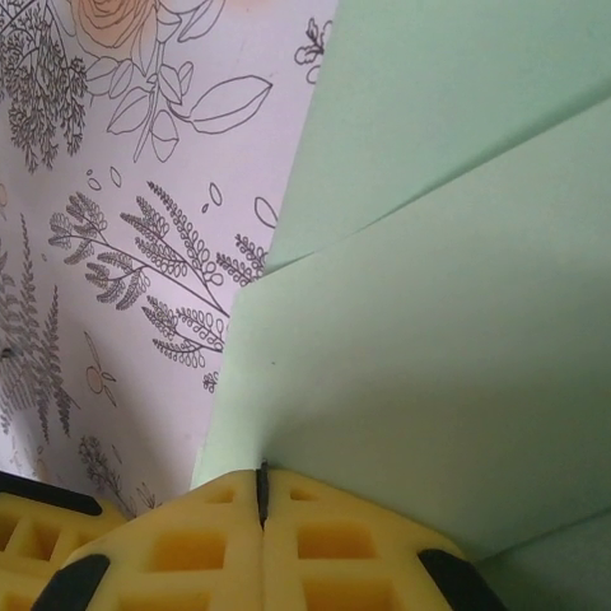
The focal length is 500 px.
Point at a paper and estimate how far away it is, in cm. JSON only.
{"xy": [449, 365], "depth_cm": 6.6}
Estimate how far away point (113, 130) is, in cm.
11.2
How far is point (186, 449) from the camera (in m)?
0.114
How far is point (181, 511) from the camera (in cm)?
7.4
